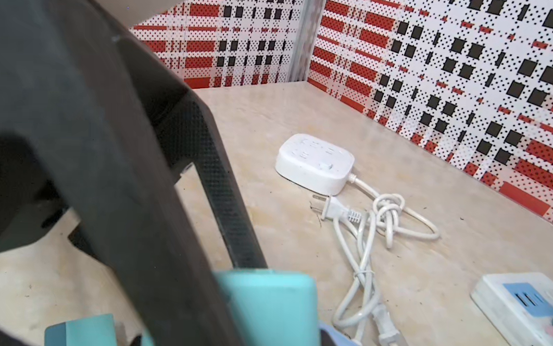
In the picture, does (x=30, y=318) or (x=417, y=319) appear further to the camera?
(x=417, y=319)

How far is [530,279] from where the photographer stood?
404 mm

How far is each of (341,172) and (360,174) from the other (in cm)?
8.5

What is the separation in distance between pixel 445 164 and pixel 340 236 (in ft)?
1.083

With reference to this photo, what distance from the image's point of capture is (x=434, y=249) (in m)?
0.459

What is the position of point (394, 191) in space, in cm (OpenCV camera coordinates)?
(16.7, 2.4, 54.8)

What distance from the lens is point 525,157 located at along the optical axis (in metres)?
0.645

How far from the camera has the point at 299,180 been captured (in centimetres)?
49.3

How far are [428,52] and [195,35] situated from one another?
45.5 cm

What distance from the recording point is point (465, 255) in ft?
1.523

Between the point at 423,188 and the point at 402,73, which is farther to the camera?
the point at 402,73

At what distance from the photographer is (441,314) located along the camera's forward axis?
1.231 ft

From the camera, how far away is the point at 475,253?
0.472 meters

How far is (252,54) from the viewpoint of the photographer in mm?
829

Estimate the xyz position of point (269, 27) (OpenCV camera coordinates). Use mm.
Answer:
(-20, -318, 818)

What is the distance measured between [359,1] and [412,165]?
0.370 meters

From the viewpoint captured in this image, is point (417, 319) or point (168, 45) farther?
point (168, 45)

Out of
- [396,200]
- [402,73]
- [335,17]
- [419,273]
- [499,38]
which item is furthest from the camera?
[335,17]

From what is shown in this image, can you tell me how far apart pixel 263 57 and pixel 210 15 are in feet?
0.615

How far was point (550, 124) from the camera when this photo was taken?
0.612 m

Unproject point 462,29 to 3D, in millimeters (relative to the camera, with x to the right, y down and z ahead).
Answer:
(316, -234, 664)

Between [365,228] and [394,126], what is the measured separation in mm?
398

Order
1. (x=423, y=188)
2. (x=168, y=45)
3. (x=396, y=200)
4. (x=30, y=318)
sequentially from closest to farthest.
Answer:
(x=30, y=318), (x=396, y=200), (x=423, y=188), (x=168, y=45)
